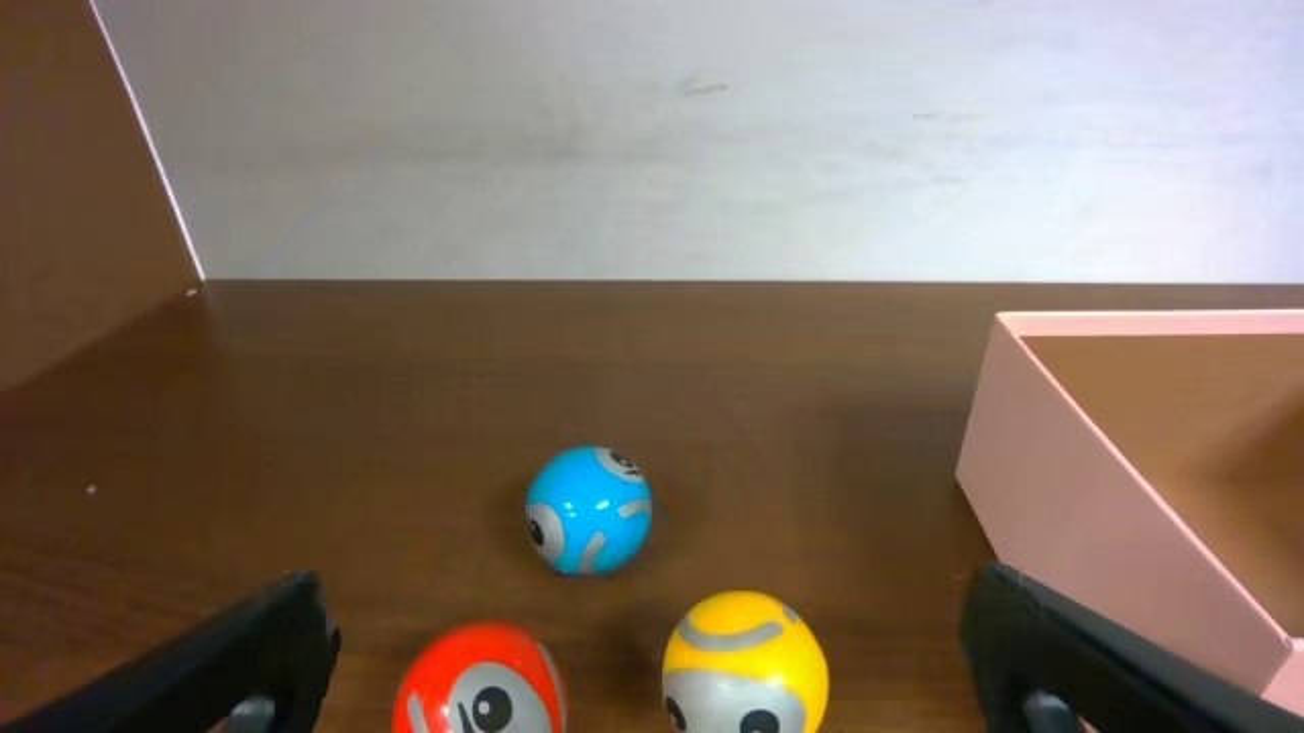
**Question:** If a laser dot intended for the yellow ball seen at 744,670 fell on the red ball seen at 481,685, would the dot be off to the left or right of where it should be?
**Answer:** left

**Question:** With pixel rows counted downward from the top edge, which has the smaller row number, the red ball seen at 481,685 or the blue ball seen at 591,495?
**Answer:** the blue ball

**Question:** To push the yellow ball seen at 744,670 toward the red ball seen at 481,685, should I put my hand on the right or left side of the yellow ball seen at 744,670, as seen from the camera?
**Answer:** right

